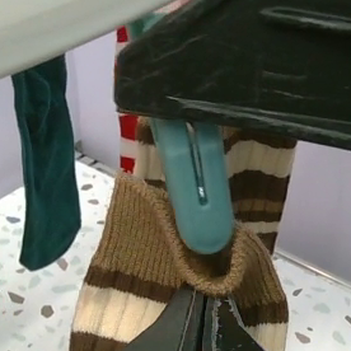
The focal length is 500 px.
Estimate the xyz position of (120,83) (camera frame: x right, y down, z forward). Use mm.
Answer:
(-12, -20, 112)

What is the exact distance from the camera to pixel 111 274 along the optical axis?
14.3 cm

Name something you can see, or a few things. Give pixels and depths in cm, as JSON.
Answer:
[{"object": "teal clip", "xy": [202, 189], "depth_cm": 12.2}, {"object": "sock", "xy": [139, 273], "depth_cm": 14.0}]

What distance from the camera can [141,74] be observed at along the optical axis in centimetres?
11.1

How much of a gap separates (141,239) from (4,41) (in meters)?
0.068

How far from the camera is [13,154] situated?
0.803m

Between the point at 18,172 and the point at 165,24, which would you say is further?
the point at 18,172

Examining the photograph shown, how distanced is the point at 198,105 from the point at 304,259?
64.5 cm

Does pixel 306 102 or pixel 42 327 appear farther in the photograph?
pixel 42 327

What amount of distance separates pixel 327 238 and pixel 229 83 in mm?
617

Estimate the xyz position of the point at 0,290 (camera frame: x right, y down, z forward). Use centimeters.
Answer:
(-21.2, 14.1, 62.2)

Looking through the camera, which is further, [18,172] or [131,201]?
[18,172]

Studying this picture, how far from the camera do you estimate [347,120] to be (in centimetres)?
10.7

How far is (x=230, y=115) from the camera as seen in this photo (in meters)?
0.108

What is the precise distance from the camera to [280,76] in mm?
107

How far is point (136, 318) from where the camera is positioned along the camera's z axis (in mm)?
139

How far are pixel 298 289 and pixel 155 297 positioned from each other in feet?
1.764

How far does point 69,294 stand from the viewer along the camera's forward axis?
2.037 ft
